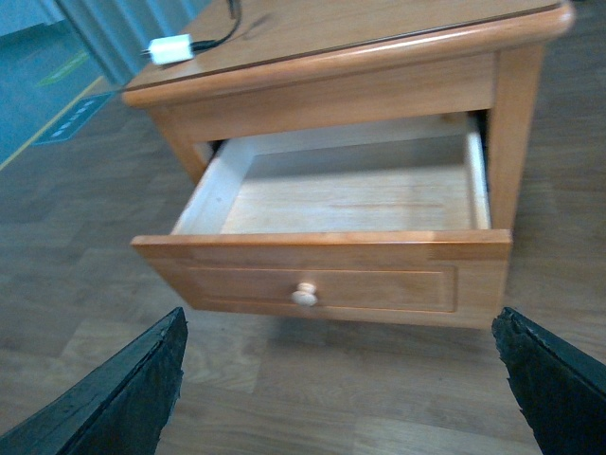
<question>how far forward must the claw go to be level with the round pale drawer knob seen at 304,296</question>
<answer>About 216 millimetres</answer>
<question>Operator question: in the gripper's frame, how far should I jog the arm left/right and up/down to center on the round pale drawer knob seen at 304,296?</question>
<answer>8 millimetres left, 172 millimetres down</answer>
